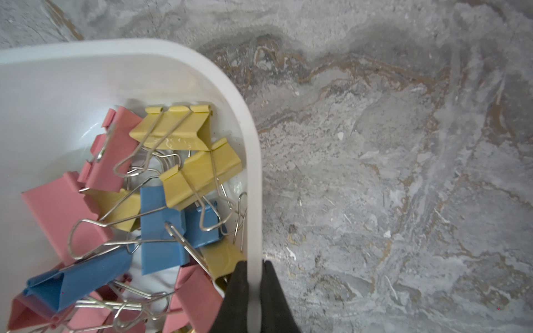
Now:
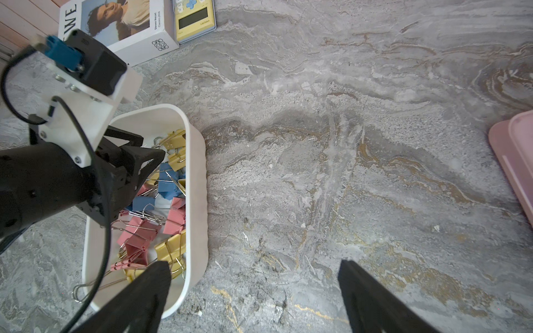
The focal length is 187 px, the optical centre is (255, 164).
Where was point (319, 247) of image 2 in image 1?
[407, 264]
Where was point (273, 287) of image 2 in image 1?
[335, 321]
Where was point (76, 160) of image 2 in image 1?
moved
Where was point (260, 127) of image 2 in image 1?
[322, 57]
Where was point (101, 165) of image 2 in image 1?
moved
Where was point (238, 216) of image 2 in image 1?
[278, 222]
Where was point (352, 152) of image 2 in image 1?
[479, 118]
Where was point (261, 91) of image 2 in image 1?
out of view
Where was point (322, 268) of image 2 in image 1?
[407, 290]
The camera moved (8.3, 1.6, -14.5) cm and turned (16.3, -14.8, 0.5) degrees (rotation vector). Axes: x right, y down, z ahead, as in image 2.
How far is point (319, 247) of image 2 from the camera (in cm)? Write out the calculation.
Match in image 1: (407, 264)
Lens distortion: small, but non-square pixels can throw off triangulation
Depth ≈ 23.7 cm
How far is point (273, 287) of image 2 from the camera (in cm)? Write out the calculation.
Match in image 1: (335, 321)
Lens distortion: small, but non-square pixels can throw off triangulation
Depth ≈ 24.3 cm
